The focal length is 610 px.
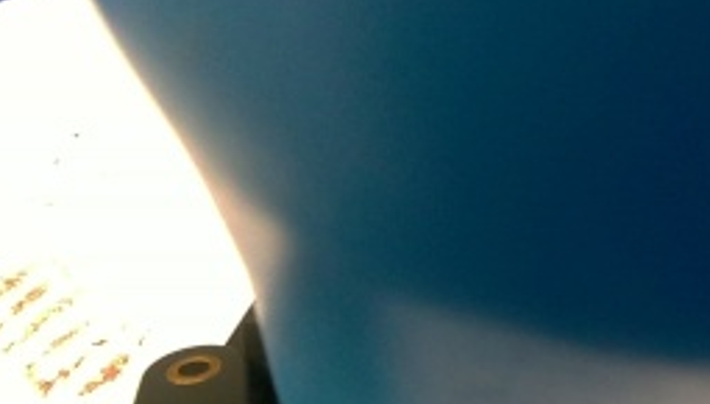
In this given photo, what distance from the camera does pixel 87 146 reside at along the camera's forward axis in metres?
0.275

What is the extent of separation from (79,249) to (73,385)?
0.188 ft

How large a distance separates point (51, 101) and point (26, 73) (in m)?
0.032

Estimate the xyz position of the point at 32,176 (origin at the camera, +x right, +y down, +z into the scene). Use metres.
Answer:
(-0.128, -0.010, 0.263)

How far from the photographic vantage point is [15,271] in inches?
8.90

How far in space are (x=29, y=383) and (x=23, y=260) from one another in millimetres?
53

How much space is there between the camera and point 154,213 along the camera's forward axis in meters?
0.242

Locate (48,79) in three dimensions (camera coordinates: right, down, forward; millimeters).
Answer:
(-145, -58, 315)

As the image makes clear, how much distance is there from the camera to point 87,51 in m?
0.332

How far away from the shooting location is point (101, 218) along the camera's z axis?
24.2 centimetres

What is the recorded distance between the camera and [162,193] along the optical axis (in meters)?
0.250

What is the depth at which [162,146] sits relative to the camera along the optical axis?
0.271 metres

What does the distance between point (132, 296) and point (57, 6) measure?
228 millimetres

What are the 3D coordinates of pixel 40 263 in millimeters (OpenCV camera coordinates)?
(-109, 22, 228)

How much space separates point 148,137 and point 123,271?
75mm

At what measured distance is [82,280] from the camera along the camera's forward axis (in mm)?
221

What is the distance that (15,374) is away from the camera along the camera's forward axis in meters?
0.196

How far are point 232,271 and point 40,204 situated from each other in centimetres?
8.7
